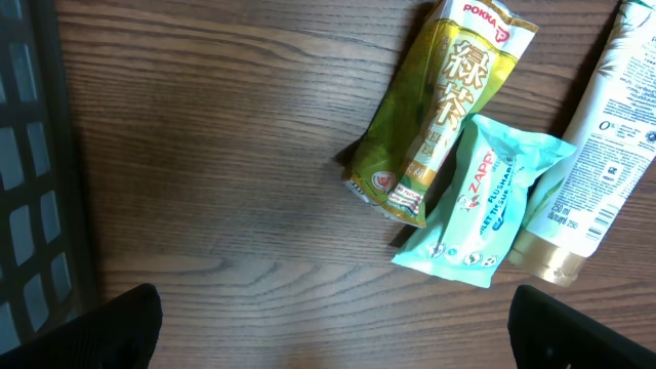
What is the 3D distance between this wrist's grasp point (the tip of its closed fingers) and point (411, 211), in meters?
0.101

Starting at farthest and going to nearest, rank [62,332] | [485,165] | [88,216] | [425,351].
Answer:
1. [425,351]
2. [88,216]
3. [485,165]
4. [62,332]

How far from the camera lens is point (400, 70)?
214 mm

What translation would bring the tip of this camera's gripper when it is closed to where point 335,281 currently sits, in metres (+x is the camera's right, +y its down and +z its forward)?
(0.006, 0.042, 0.168)

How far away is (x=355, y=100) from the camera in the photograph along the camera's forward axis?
225 mm

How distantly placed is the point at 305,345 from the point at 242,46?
0.773 feet

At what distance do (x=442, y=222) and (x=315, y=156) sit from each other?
0.099 m

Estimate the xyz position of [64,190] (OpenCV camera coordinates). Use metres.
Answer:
(-0.156, 0.003, 0.194)

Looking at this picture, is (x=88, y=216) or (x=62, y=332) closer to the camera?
(x=62, y=332)

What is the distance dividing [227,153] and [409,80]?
128 mm

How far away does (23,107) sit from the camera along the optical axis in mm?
155

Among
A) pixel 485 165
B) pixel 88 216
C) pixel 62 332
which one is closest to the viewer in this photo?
pixel 62 332

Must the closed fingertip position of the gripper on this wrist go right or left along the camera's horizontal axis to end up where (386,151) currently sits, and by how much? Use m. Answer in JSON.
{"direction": "right", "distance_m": 0.035}

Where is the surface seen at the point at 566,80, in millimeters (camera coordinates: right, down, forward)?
(169, -75, 235)

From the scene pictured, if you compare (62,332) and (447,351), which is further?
(447,351)

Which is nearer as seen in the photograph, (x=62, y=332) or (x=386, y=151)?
(x=62, y=332)

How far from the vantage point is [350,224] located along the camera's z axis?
0.822 feet

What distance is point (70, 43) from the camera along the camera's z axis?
0.199 m

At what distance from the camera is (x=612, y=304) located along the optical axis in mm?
298

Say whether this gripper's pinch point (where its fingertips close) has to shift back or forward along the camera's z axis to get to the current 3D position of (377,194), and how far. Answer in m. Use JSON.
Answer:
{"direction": "forward", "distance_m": 0.091}

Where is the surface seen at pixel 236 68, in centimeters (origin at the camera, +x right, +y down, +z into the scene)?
(-5.9, -7.5, 21.2)

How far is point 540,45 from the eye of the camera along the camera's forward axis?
22.6cm

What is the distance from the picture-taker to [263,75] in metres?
0.214

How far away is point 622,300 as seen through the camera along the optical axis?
11.74 inches

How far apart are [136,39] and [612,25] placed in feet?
1.029

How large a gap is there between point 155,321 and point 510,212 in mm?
217

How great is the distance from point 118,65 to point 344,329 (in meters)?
0.253
